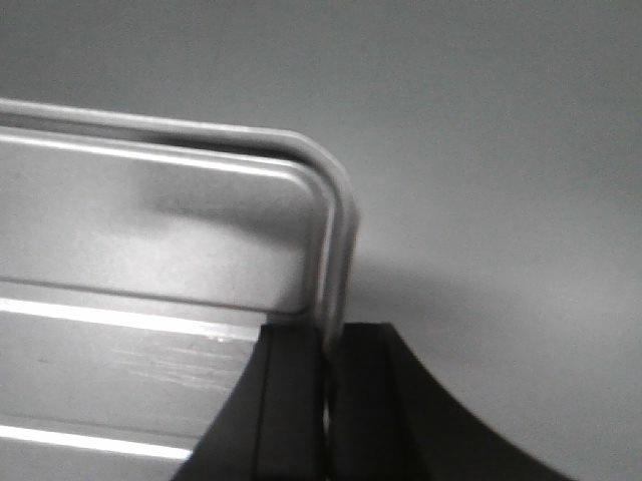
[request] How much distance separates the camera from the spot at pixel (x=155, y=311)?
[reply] 12.9 cm
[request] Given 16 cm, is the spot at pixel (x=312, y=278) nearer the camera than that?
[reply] yes
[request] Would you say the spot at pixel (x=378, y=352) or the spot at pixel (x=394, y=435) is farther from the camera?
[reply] the spot at pixel (x=378, y=352)
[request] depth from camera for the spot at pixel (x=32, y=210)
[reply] 12.3 cm
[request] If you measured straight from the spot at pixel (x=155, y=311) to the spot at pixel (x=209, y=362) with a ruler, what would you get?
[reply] 1.9 cm
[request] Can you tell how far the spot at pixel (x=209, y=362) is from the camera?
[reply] 13.0 cm
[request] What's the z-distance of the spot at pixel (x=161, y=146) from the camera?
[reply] 11.7 cm
